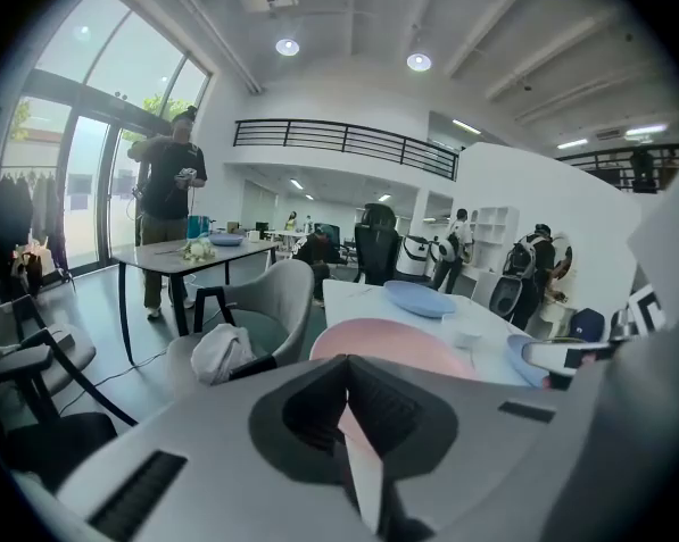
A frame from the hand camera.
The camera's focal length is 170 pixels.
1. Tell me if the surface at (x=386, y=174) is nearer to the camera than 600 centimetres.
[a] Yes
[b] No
a
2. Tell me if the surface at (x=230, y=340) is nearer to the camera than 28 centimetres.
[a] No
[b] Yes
a
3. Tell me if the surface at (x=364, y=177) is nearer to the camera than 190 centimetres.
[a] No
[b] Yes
a
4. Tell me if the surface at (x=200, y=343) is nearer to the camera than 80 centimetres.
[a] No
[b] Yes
b
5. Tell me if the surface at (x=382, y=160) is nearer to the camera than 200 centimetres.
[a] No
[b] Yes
a
